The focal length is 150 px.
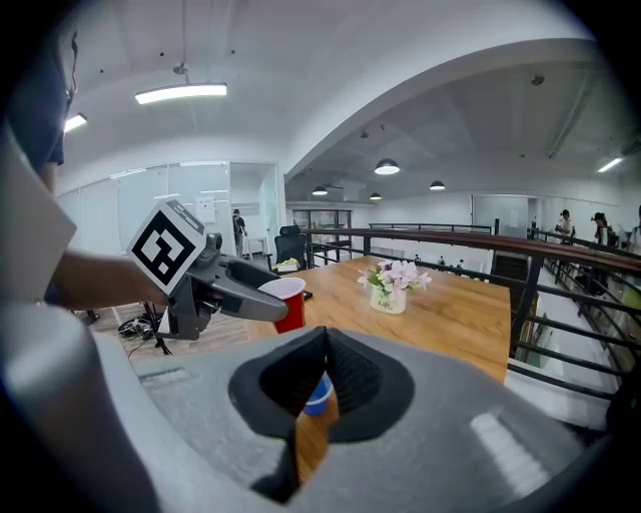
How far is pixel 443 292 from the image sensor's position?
0.561 meters

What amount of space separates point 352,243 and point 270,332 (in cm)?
720.8

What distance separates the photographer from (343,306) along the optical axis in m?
0.550

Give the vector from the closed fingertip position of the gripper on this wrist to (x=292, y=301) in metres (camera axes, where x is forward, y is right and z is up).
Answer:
(0.087, -0.034, -0.010)

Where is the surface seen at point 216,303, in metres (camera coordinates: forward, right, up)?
(0.146, -0.121, -0.056)

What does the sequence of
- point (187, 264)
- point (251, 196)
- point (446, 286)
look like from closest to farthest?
1. point (187, 264)
2. point (446, 286)
3. point (251, 196)

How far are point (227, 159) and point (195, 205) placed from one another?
102.4 cm

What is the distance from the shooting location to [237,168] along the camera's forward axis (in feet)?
8.544

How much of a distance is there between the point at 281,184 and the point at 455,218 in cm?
577.9

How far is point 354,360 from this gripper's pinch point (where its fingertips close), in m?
0.041

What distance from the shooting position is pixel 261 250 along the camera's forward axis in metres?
4.870

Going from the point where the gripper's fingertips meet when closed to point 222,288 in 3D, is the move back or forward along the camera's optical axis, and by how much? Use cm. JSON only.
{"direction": "forward", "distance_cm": 3.3}

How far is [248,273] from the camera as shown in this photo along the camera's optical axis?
237mm

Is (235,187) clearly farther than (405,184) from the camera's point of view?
No

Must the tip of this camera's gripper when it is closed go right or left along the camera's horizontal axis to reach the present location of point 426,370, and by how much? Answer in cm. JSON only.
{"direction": "right", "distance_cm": 5.2}

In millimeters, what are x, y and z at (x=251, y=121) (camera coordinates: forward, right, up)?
(2268, -1426, 2614)

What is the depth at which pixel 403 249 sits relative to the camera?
607.9 centimetres

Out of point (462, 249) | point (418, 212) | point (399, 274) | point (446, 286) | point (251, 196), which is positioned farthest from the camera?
point (418, 212)

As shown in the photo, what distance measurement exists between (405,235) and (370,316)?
0.814 metres

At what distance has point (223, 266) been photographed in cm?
19.2

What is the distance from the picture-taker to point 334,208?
21.562ft

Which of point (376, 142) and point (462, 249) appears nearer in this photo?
point (376, 142)

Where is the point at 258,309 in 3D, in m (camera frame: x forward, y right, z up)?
(0.159, -0.074, -0.063)

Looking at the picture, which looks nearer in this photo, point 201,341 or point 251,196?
point 201,341

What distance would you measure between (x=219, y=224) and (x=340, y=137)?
2442mm

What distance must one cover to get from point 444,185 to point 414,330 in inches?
237.04

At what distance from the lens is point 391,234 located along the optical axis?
1.165 m
